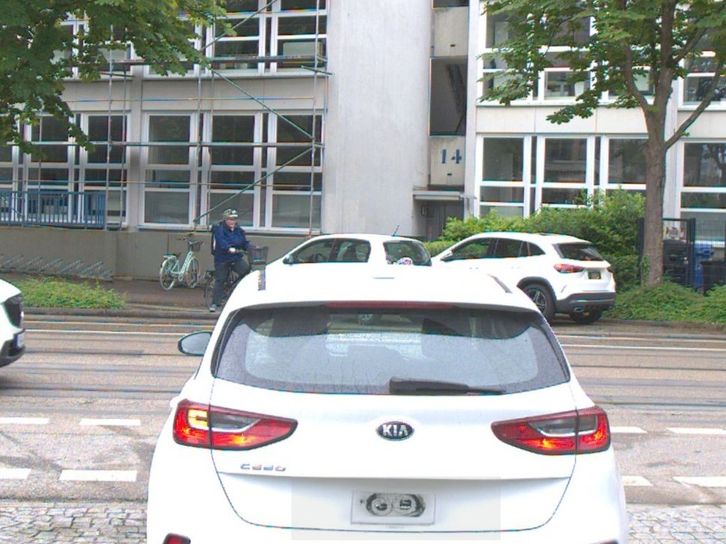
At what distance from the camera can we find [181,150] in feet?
110

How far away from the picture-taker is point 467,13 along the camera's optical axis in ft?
120

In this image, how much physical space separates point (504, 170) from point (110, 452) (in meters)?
30.8

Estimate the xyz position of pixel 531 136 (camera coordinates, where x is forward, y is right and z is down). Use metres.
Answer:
(35.23, 4.84, -3.72)

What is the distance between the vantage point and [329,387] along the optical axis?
13.2 ft

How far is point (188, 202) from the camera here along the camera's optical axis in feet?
103

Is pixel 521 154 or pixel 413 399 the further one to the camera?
pixel 521 154

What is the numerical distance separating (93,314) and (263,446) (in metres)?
16.1

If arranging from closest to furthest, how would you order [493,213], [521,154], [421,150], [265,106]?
[265,106], [493,213], [421,150], [521,154]

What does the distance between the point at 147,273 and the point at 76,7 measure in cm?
681

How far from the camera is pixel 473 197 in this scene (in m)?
35.7

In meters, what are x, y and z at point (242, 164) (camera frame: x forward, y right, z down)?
(37.25, -3.73, -3.17)

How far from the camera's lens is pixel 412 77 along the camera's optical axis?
3527 cm

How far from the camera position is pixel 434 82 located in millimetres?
39299

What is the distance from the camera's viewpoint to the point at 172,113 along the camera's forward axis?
31154 millimetres

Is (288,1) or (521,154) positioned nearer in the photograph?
(288,1)

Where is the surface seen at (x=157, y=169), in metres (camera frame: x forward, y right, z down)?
(31.32, -5.38, -2.55)

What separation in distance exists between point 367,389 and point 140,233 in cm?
2666

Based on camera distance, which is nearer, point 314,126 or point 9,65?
point 9,65

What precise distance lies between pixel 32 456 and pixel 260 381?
4.85 m

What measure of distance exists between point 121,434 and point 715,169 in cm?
3370

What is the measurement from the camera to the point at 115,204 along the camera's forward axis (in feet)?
105

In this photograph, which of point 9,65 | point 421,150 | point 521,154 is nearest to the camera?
point 9,65
